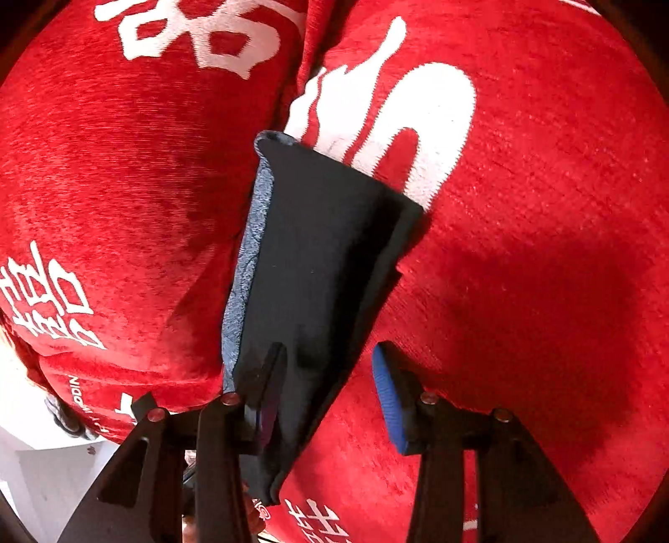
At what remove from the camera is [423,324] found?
107 millimetres

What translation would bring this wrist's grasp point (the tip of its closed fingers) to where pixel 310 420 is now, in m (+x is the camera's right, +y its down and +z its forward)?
(-0.013, 0.067, 0.048)

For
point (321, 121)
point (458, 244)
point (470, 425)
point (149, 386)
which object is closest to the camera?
point (470, 425)

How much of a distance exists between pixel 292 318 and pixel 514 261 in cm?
13.8

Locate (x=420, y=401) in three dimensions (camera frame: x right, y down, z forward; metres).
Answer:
(0.031, 0.039, 0.077)

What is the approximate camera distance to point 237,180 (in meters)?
0.225

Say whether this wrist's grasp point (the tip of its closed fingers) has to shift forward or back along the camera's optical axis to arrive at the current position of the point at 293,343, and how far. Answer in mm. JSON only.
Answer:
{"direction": "forward", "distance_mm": 46}

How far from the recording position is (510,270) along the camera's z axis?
0.246 ft

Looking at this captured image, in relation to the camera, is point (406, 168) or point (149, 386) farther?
point (149, 386)

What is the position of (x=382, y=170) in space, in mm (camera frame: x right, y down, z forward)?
(28, -57, 118)

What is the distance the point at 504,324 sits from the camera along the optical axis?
0.077 m

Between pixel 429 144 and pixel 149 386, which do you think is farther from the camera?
pixel 149 386

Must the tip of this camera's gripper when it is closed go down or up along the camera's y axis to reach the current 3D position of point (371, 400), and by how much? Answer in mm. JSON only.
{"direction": "down", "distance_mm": 28}

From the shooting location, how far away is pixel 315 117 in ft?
0.533

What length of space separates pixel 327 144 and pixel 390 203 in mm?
78

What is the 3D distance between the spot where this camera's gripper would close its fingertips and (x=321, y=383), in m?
0.039

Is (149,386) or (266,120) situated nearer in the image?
(266,120)

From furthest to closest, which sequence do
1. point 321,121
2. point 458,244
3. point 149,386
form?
point 149,386, point 321,121, point 458,244

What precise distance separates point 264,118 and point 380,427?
0.256m

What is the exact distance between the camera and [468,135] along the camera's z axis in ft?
0.261

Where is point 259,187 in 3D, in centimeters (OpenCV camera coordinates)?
(-5.3, -7.6, 18.8)

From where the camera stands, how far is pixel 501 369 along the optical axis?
7.8cm

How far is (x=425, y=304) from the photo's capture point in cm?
10.6

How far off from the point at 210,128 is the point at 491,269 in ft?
0.729

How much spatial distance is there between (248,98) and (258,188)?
0.086 metres

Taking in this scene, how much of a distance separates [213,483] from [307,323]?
119 millimetres

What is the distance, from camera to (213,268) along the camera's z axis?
280 mm
